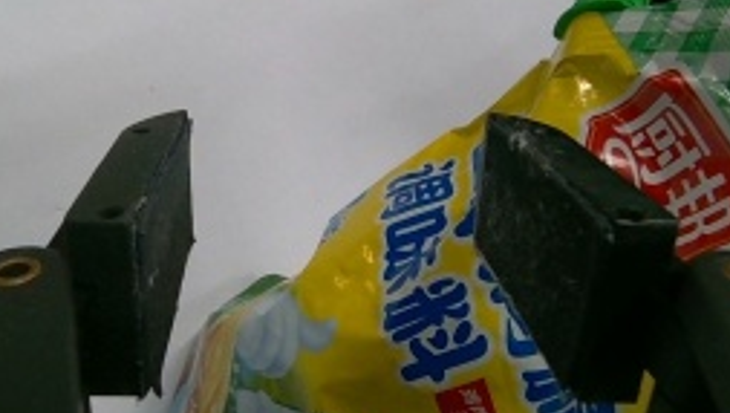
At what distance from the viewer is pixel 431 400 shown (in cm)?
14.7

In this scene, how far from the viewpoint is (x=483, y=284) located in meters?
0.14

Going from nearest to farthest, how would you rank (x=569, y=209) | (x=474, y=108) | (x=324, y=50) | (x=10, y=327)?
(x=10, y=327), (x=569, y=209), (x=324, y=50), (x=474, y=108)

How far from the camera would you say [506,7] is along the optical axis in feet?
1.62

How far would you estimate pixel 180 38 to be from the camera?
0.970 feet

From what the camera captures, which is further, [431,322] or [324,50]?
[324,50]

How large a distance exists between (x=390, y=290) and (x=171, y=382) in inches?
4.66

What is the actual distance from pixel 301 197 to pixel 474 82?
0.18 m

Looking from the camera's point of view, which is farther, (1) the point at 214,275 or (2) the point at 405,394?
(1) the point at 214,275

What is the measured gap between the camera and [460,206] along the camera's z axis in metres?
0.15

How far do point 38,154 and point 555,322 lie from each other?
0.694 feet

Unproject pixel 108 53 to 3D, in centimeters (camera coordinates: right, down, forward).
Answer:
(-11.6, -6.9, 26.7)

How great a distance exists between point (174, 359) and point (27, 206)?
8.0cm

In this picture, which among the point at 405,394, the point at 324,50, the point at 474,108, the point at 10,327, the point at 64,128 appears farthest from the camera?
the point at 474,108

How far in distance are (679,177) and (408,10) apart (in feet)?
1.05

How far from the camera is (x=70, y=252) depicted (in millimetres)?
71

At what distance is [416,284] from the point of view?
5.86 inches

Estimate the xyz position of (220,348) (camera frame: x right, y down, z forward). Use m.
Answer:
(-0.044, 0.043, 0.189)

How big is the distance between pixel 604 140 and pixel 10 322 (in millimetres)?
118

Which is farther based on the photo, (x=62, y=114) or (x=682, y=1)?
(x=62, y=114)

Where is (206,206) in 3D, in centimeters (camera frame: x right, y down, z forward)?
(-6.9, 0.0, 26.8)

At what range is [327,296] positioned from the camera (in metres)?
0.16

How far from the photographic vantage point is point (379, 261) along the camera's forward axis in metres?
0.16
